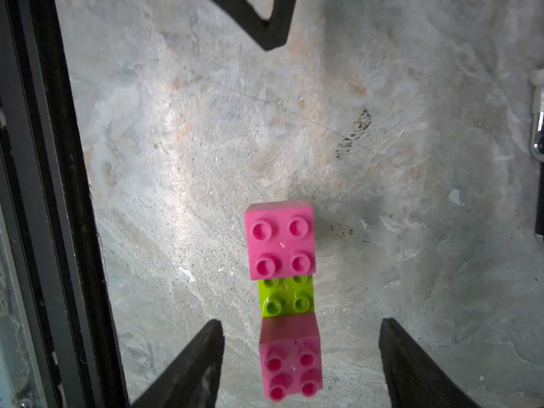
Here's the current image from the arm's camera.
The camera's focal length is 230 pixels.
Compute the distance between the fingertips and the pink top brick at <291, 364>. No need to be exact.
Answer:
0.03m away.
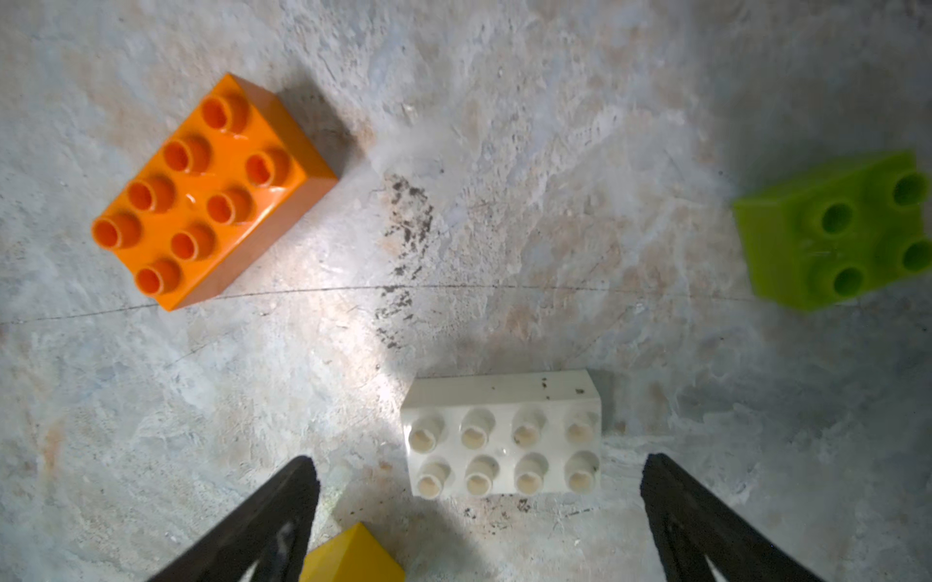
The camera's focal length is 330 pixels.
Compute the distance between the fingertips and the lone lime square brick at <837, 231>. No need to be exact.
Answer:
0.11m away.
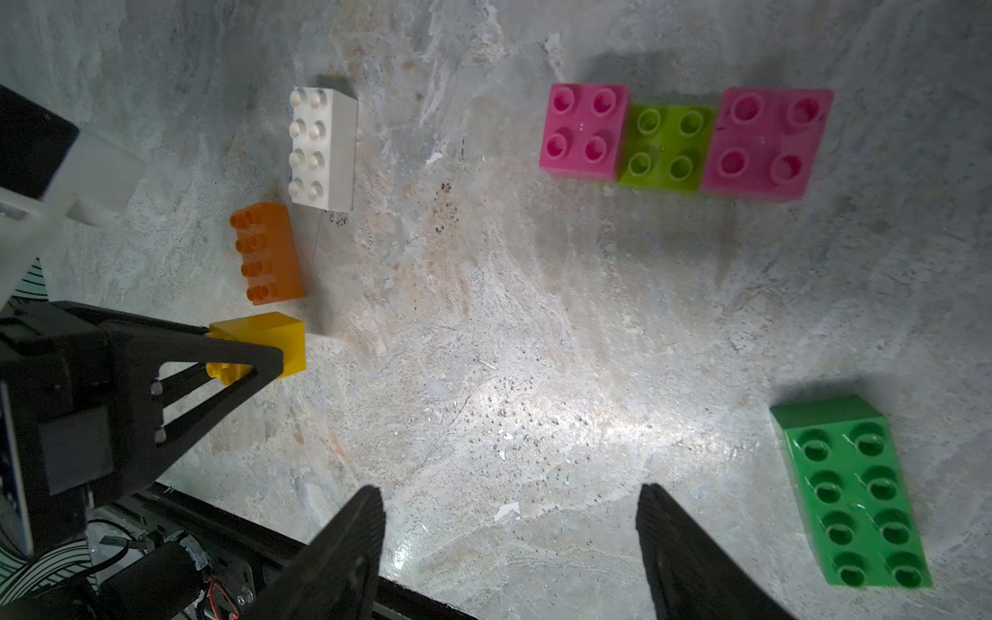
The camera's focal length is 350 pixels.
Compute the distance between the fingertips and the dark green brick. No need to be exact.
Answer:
0.14m away.
